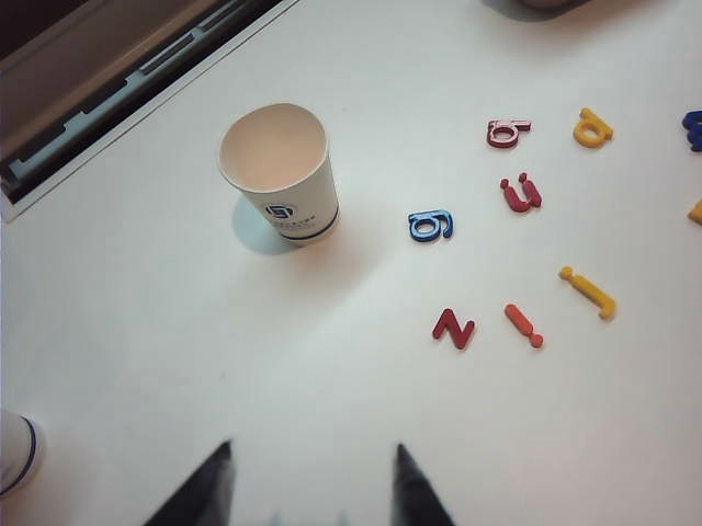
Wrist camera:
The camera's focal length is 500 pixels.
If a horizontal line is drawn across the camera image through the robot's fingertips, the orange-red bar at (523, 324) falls above it.
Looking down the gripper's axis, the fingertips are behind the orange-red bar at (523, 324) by 19.8 centimetres.
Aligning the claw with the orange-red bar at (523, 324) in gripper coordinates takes 11.2 centimetres to the right and 11.0 centimetres down.
